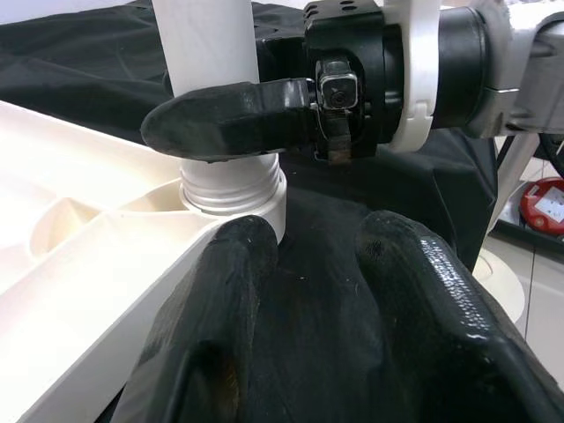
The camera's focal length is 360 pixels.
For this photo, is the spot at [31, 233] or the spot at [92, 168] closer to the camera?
The spot at [31, 233]

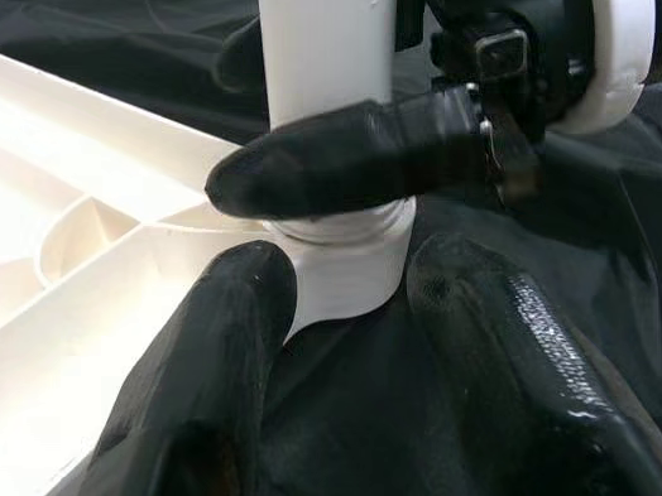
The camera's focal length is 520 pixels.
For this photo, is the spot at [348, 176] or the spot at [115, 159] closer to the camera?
The spot at [348, 176]

